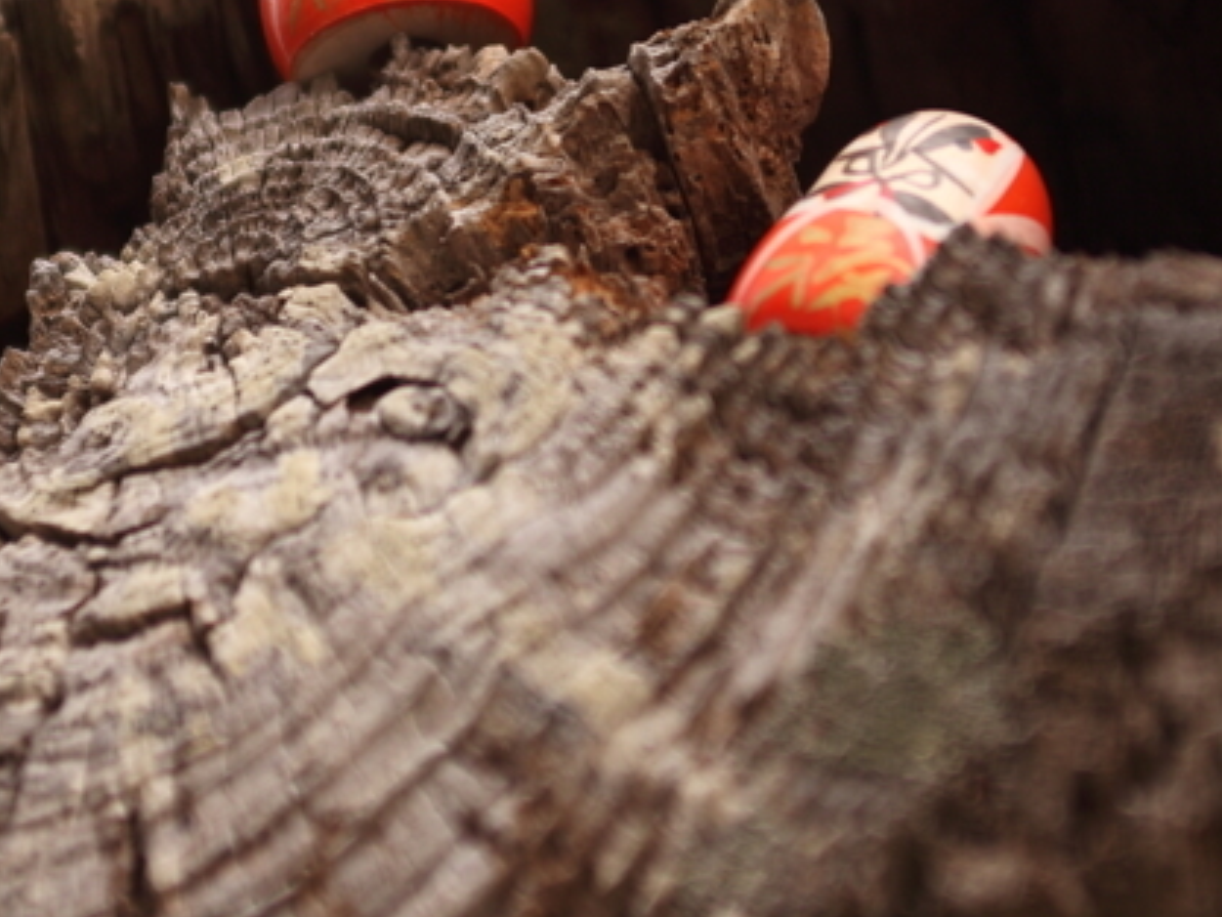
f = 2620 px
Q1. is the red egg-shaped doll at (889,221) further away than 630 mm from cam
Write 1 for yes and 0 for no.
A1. 0

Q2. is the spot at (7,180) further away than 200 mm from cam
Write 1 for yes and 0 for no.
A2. 1

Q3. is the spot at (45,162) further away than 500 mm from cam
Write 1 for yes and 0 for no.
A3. 0

